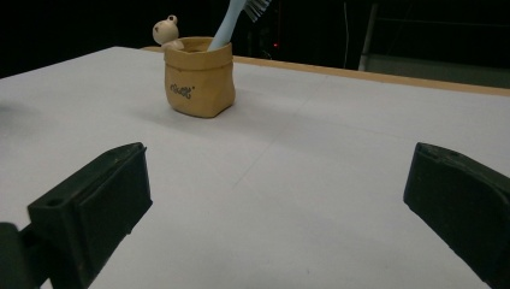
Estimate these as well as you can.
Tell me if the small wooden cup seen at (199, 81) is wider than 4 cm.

yes

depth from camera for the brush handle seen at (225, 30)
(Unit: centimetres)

Approximately 28.5 cm.

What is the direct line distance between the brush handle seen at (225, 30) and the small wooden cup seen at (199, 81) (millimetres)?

Estimated: 63 mm.

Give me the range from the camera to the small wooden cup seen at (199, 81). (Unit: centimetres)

It's about 28.0 cm away.

